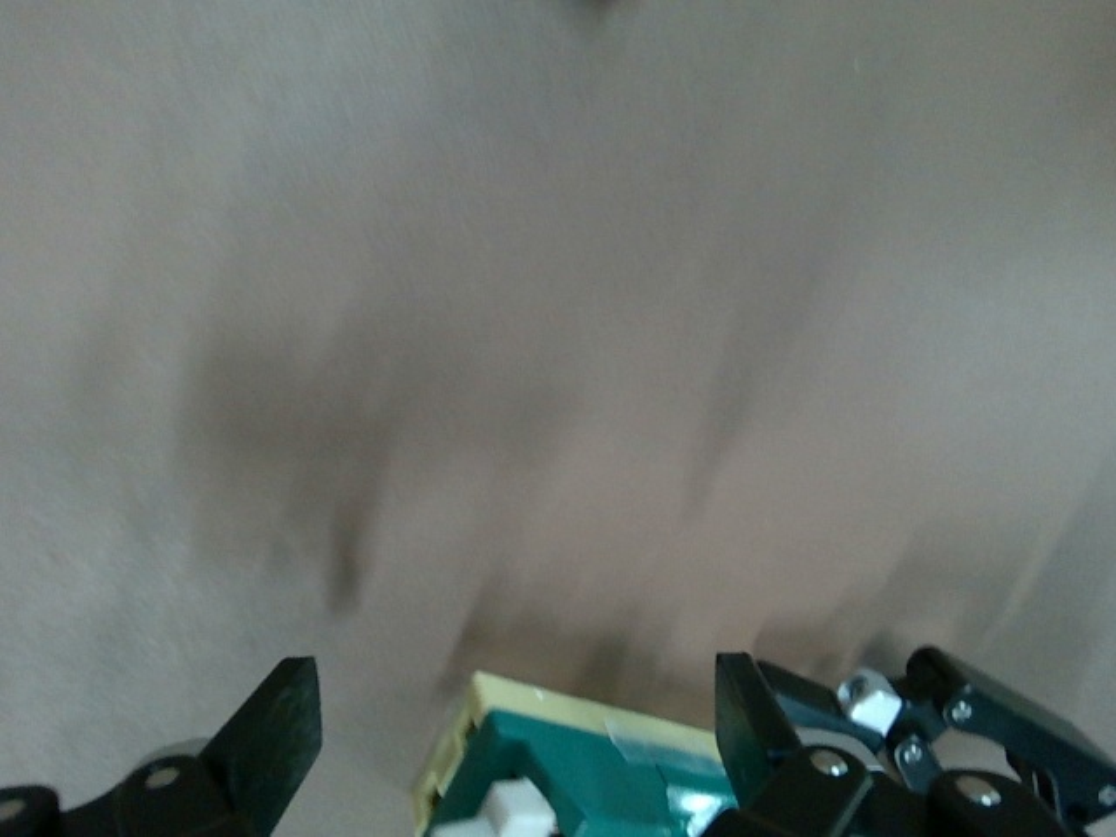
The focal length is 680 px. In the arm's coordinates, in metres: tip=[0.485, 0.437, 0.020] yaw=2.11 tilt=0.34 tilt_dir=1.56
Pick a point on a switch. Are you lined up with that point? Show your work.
Switch: pixel (576, 776)
Spot straight below the gripper: (497, 616)
Gap right in the picture: about 0.011 m
Gap up in the picture: about -0.026 m
Picture right, in the arm's axes = (cos(yaw), sin(yaw)) = (cos(2.11), sin(2.11)) = (-0.513, 0.858)
Picture up, in the arm's axes = (-sin(yaw), cos(yaw)) = (-0.858, -0.513)
Move = gap right * picture right + gap up * picture up = 0.011 * (-0.513, 0.858) + (-0.026) * (-0.858, -0.513) = (0.017, 0.023) m
New position = tip + move = (0.485, 0.437) + (0.017, 0.023) = (0.502, 0.460) m
Length of the move = sqrt(0.017^2 + 0.023^2) = 0.029 m
Lined up (within 0.02 m)? 0.029 >= 0.02, so no
